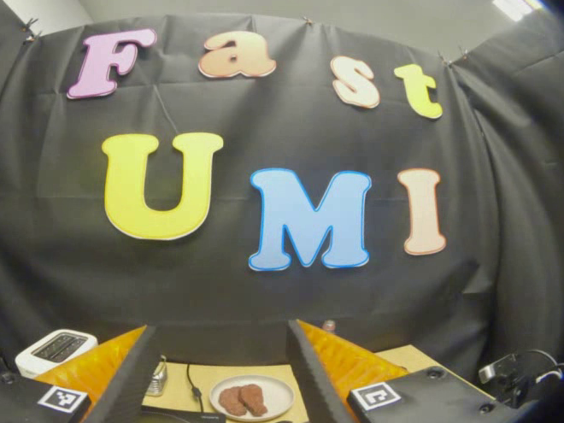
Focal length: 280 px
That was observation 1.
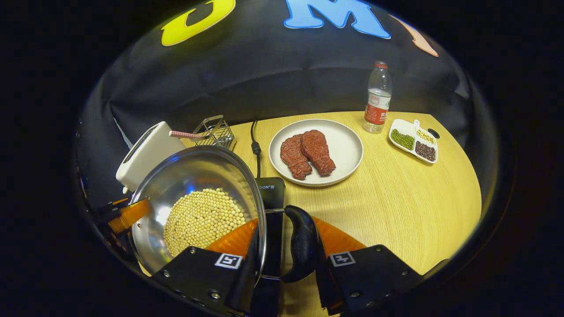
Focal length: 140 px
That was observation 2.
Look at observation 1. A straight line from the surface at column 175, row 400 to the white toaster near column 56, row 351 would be 327 mm long.
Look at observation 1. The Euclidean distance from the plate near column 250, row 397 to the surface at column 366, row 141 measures 927 mm.
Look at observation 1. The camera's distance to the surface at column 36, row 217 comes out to 574 mm.
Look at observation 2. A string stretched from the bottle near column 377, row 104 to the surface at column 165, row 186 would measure 505 mm.
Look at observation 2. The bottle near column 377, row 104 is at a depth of 257 mm.
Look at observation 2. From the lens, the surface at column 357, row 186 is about 240 mm away.
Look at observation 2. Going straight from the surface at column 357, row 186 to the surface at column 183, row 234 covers 325 mm.
